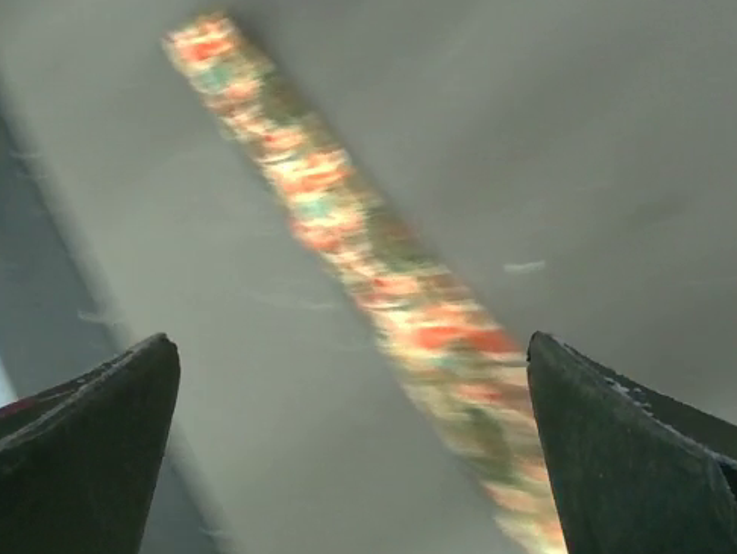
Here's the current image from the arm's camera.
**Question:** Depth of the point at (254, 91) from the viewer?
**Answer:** 14.0 inches

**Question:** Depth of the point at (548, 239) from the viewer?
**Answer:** 11.7 inches

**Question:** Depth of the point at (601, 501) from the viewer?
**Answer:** 4.2 inches

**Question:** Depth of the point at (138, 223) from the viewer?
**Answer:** 15.5 inches

